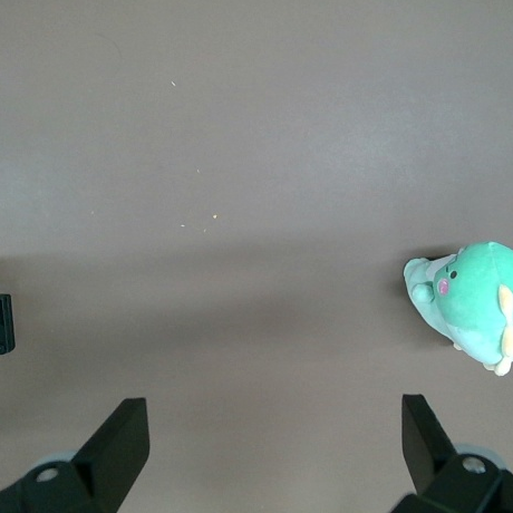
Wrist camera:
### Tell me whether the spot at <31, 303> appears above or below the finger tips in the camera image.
Above.

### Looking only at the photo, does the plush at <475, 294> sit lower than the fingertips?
Nope.

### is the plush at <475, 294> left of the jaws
Nope.

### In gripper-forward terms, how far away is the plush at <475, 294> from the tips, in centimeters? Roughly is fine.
About 23 cm.

